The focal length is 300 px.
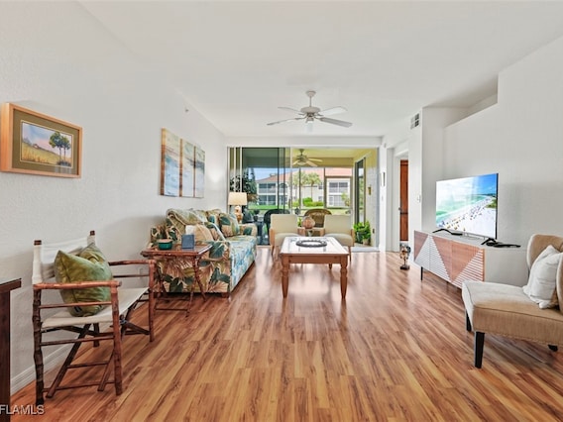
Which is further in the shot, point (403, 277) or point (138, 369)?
point (403, 277)

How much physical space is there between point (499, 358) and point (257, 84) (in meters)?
3.77

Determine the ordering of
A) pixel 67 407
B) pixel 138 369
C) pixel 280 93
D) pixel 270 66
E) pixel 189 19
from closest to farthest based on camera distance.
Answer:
pixel 67 407 → pixel 138 369 → pixel 189 19 → pixel 270 66 → pixel 280 93

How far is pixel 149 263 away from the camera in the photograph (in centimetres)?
243

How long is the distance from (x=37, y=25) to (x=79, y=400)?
2347mm

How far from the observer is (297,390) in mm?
1806

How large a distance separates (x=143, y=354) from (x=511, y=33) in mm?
4080

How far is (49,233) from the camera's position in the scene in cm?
216

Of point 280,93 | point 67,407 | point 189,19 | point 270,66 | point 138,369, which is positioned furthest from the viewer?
point 280,93

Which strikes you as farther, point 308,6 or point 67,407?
point 308,6

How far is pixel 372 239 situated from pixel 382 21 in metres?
5.93

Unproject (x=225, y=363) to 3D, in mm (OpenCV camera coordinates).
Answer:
(-387, 1063, 2135)

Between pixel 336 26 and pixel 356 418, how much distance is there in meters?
2.88

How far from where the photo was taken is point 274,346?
2366 mm

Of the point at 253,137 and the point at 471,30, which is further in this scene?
the point at 253,137

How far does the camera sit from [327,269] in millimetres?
4996

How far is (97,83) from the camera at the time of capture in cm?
266

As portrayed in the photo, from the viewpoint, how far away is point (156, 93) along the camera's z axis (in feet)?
12.3

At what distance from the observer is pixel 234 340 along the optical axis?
249cm

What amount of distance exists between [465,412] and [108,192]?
3.12 metres

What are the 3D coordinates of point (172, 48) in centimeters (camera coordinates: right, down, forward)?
(-107, -161, 304)

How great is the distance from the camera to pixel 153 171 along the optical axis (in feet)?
12.2

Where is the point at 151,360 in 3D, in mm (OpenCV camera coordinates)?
(-923, 1062, 2196)
